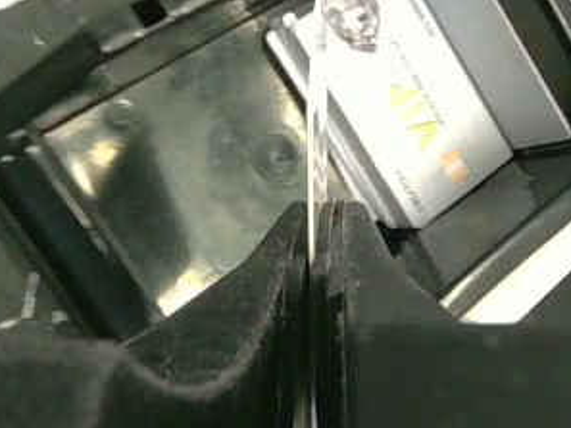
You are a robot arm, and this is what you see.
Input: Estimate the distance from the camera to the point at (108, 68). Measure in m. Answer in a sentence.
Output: Seen from the camera, the point at (108, 68) lies at a depth of 0.201 meters.
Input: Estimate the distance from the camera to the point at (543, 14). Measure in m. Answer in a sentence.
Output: Seen from the camera, the point at (543, 14) lies at a depth of 0.236 meters.
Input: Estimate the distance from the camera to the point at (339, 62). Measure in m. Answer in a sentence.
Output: Seen from the camera, the point at (339, 62) lies at a depth of 0.267 meters.
